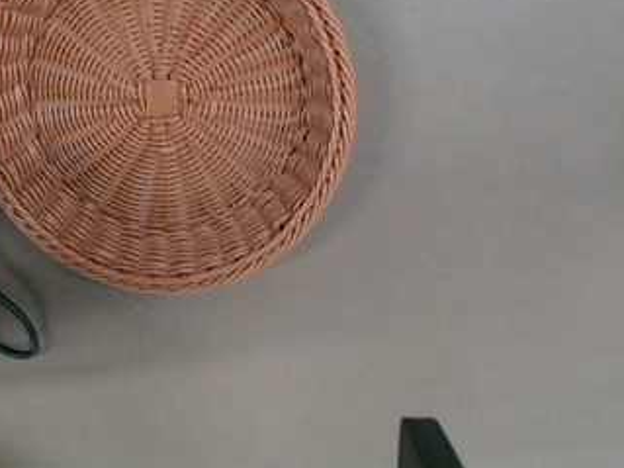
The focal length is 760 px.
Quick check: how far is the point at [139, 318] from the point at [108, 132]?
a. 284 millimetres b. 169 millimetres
b.

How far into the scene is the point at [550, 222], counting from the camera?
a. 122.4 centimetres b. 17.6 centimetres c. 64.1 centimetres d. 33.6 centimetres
c.

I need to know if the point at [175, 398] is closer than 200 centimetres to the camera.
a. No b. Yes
b.

